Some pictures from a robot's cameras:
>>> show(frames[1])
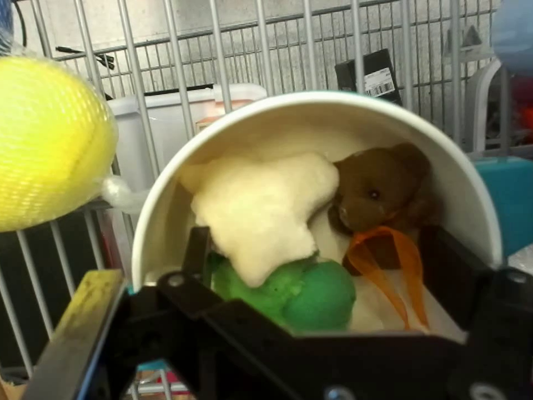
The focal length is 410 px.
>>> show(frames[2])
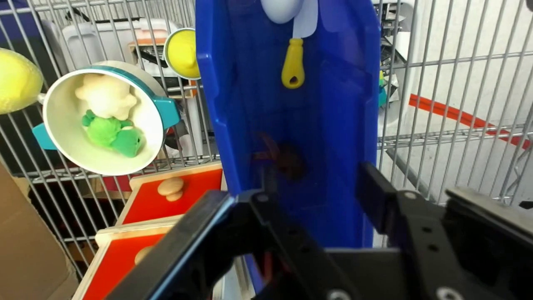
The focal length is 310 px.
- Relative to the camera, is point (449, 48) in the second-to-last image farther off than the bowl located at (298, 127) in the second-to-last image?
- Yep.
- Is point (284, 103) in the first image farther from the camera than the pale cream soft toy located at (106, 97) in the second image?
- Nope.
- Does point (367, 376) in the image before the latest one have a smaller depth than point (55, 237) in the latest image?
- Yep.
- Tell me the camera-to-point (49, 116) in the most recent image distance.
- Around 32.5 cm.
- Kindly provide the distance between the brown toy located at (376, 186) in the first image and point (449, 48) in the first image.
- Around 67.7 cm.
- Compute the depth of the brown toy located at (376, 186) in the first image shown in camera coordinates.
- Around 16.3 cm.
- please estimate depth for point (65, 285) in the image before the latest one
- Around 22.6 cm.
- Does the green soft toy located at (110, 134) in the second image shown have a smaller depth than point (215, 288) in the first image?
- Nope.
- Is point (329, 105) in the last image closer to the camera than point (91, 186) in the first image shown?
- Nope.
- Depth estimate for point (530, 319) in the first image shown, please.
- Around 9.6 cm.
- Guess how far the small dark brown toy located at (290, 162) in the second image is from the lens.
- Around 41.3 cm.
